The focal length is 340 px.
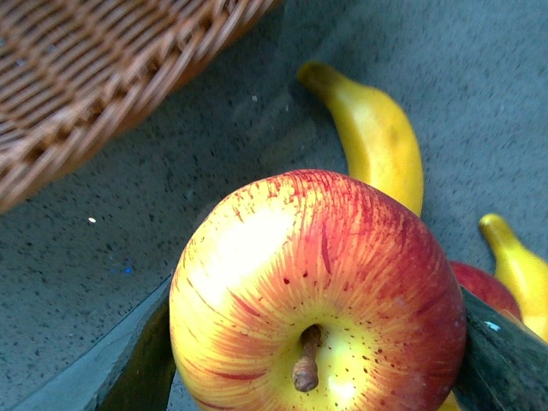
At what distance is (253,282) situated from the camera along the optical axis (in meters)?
0.06

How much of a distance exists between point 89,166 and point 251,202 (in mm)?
149

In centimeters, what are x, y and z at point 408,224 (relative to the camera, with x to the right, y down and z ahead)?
(2.7, 0.3, 7.0)

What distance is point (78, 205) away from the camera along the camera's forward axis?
0.18m

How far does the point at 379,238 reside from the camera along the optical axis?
6.6cm

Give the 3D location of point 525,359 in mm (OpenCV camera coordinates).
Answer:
(48, 28, 64)

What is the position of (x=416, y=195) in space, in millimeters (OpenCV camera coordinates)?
(78, -8, 187)

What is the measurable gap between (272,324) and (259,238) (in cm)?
1.6

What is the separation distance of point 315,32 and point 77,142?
16.1 cm

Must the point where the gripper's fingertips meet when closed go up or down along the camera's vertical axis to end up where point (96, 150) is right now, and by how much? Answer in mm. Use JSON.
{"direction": "up", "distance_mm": 43}

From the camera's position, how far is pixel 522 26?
0.25m

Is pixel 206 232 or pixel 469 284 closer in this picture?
pixel 206 232

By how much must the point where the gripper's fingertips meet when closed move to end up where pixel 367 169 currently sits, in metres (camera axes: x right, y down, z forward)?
(0.042, -0.043, 0.085)

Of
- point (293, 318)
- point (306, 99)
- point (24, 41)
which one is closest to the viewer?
point (293, 318)

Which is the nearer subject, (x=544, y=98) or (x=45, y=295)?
(x=45, y=295)

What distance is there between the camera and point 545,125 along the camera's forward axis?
0.25m

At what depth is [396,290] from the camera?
0.211 feet

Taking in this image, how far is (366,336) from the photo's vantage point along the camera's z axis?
6.8 centimetres

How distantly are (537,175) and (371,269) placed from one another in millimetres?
256

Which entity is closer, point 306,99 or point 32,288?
point 32,288

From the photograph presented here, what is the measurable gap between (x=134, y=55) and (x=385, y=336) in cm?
17.5

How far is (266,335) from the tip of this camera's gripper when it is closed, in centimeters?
3.8

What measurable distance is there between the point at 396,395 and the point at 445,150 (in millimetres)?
203

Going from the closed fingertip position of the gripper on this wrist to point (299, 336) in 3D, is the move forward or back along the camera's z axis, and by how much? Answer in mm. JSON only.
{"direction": "back", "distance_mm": 30}

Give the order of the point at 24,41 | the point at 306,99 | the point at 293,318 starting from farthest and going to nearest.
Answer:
the point at 306,99
the point at 24,41
the point at 293,318

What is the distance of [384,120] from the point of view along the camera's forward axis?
18.5 cm

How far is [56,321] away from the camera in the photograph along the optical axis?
0.593ft
